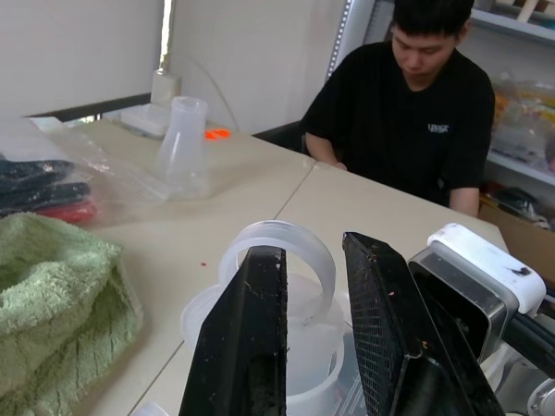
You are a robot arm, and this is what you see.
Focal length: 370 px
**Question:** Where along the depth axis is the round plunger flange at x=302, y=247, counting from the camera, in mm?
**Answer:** 106 mm

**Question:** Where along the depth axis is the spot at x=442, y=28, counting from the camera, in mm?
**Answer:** 794 mm

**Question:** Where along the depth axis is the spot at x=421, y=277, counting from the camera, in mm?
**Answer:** 142 mm

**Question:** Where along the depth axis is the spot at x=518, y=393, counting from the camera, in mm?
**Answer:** 208 mm

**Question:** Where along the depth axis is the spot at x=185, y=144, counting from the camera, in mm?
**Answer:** 504 mm

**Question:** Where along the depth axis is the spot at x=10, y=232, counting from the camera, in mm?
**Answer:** 302 mm

